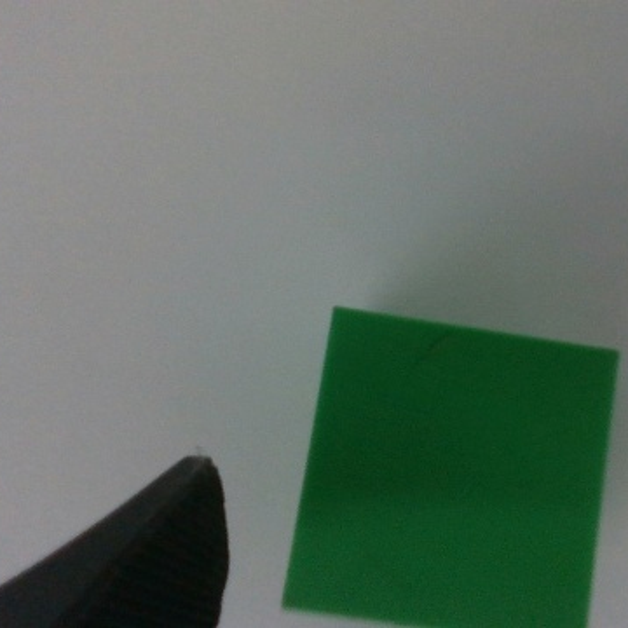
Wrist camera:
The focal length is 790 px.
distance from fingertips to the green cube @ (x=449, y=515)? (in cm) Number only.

1.6

